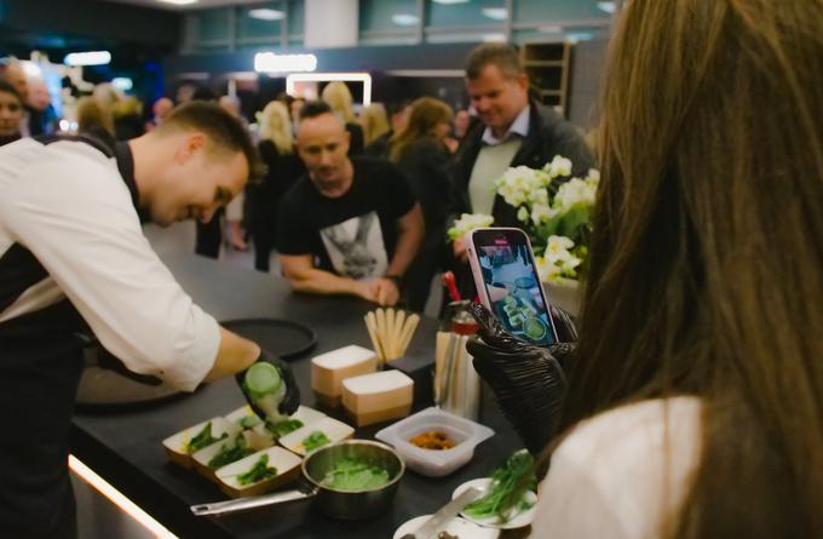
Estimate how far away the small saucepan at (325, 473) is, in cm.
112.8
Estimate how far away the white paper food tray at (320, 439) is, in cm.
133.2
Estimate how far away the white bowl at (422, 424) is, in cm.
131.5
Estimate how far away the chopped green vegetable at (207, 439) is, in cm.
128.3
